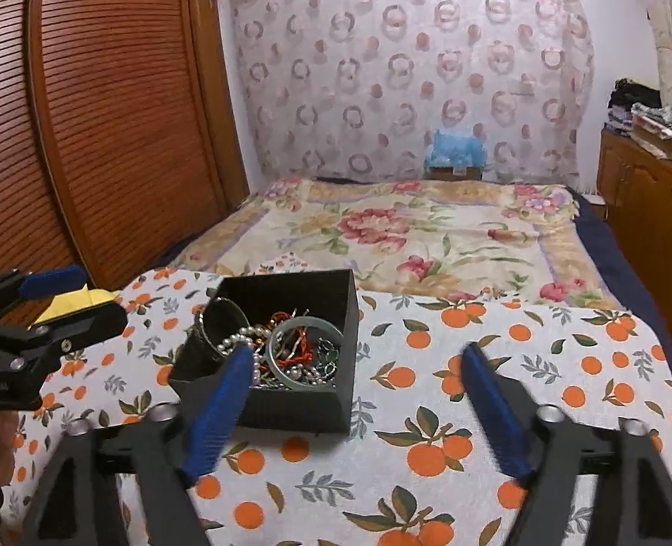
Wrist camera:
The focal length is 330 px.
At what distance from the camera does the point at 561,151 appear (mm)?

It's about 1514 mm away.

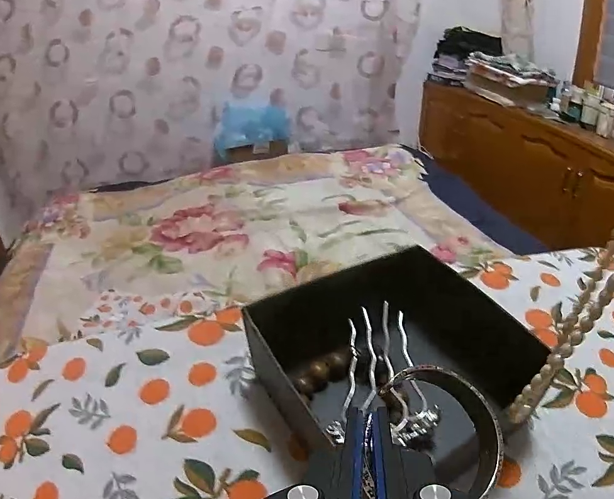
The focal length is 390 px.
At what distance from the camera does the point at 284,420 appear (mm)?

It's about 207 mm away.

